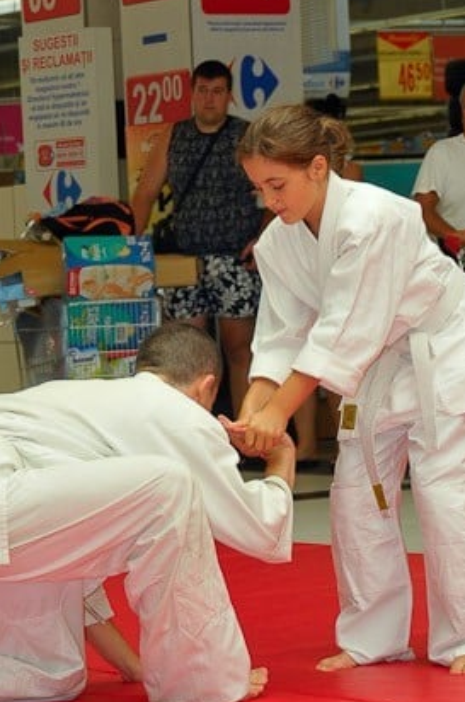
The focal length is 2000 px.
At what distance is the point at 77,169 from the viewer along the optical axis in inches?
383

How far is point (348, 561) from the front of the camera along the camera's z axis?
449 cm

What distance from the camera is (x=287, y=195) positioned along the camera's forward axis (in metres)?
4.29

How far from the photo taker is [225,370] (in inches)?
338

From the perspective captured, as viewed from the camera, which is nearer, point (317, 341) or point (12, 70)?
point (317, 341)

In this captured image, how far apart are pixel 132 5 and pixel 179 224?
1641mm

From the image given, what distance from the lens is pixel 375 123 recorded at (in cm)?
2186

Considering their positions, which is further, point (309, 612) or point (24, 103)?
point (24, 103)

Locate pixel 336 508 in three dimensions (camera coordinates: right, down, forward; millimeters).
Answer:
(233, 354, 4502)

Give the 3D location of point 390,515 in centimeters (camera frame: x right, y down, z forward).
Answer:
(35, 37, 448)

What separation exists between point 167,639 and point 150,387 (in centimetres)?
50

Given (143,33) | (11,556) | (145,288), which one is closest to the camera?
(11,556)

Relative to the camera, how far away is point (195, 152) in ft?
26.8

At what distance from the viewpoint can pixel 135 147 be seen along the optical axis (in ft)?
30.7

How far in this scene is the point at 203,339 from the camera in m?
4.14

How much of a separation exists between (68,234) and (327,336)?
3335mm

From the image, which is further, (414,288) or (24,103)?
(24,103)

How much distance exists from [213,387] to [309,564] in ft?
6.58

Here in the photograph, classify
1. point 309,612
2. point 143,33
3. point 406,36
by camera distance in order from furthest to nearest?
point 406,36 → point 143,33 → point 309,612

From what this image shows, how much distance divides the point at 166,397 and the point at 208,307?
4200 mm

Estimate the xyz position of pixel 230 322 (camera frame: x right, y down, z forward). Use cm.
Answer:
(-1, -11, 821)

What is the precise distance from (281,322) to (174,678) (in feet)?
3.19

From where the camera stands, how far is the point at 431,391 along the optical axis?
14.2ft
